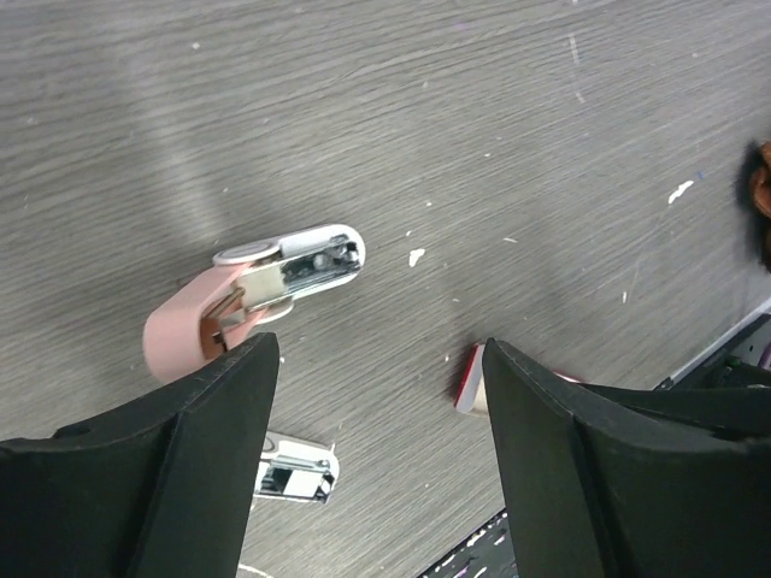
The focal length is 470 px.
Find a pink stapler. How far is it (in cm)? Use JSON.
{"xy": [255, 279], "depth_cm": 18.1}
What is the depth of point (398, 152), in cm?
22.3
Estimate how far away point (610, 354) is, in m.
0.341
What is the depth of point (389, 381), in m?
0.247
